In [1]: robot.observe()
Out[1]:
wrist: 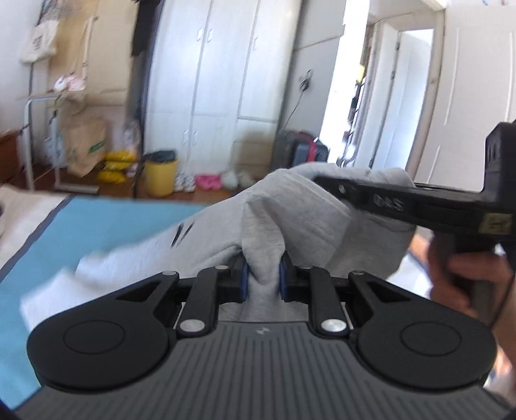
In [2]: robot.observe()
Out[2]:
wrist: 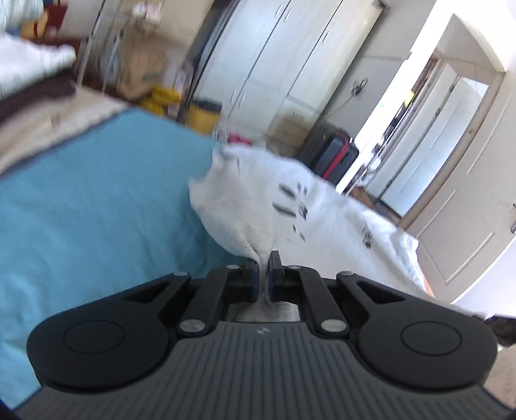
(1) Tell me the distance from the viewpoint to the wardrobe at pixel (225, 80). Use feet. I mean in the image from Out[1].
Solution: 5.2 feet
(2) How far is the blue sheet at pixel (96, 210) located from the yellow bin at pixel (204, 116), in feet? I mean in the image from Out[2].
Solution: 4.2 feet
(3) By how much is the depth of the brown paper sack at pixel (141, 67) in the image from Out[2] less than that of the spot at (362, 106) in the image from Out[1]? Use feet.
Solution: 4.0 feet
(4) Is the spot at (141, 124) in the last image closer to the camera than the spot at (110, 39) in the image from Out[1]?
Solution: Yes
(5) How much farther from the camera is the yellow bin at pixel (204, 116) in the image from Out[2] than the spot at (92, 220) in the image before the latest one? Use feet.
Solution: 3.3 feet
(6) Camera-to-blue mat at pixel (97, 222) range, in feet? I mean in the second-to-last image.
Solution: 1.4 feet
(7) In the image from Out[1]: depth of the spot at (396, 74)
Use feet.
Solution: 7.2 feet
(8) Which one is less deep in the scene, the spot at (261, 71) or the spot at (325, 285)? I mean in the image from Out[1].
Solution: The spot at (325, 285)
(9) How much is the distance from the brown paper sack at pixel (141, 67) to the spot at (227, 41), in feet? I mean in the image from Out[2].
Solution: 2.1 feet
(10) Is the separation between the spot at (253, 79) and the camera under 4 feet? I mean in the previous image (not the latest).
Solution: No
